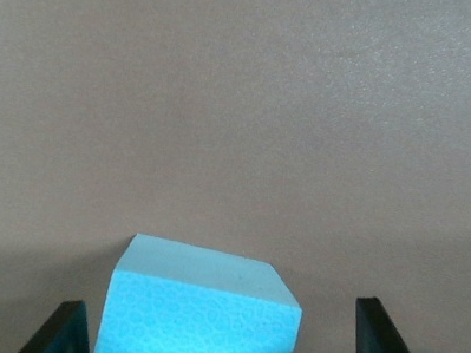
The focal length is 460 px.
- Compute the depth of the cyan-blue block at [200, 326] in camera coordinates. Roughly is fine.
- Roughly 13 cm.
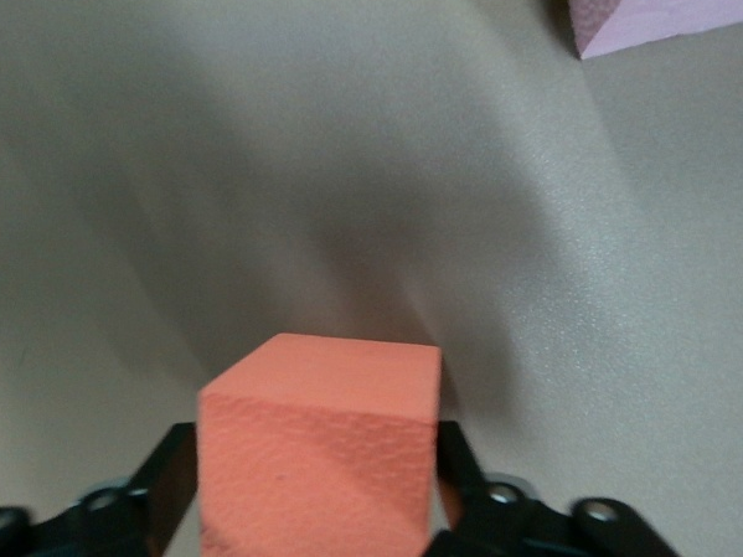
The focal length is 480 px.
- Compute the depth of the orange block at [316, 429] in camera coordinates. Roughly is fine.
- Roughly 11 cm.
